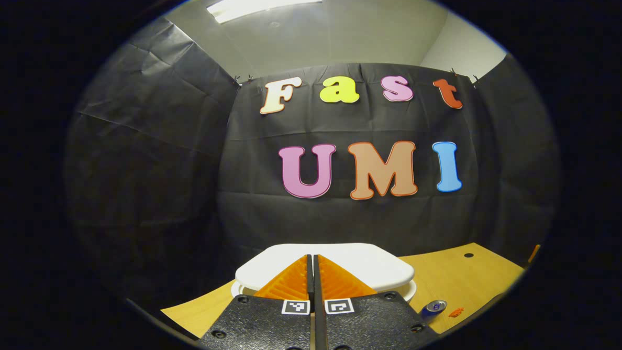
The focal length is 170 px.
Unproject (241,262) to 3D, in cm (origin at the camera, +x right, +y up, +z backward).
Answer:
(-40.7, -57.9, -78.4)

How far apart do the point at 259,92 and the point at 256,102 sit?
0.103 meters

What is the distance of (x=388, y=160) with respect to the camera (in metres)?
0.729

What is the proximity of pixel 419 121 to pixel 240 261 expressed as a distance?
4.367ft

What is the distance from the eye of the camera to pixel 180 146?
1.936 feet

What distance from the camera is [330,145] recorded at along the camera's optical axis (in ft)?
2.620

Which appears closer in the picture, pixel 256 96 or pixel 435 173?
pixel 435 173

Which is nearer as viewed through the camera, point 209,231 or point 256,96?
point 209,231

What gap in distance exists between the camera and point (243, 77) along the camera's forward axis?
1.026 metres

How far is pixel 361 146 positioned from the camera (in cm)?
76.8

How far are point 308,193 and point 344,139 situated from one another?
1.148ft

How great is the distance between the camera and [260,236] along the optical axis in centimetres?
79.4

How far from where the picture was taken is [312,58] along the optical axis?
1.457 metres

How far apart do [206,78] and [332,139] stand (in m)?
0.819

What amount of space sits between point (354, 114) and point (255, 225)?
0.846 metres

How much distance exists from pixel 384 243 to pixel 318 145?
2.079 ft

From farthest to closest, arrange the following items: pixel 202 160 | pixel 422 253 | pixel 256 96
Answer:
1. pixel 256 96
2. pixel 202 160
3. pixel 422 253

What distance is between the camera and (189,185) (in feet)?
2.175

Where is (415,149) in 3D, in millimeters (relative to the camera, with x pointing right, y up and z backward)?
(519, 143, -695)

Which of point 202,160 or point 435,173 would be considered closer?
point 435,173

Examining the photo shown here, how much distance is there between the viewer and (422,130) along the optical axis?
0.691m

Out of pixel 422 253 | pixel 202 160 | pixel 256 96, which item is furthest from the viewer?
pixel 256 96

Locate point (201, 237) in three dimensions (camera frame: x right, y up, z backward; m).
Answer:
(-0.604, -0.392, -0.709)
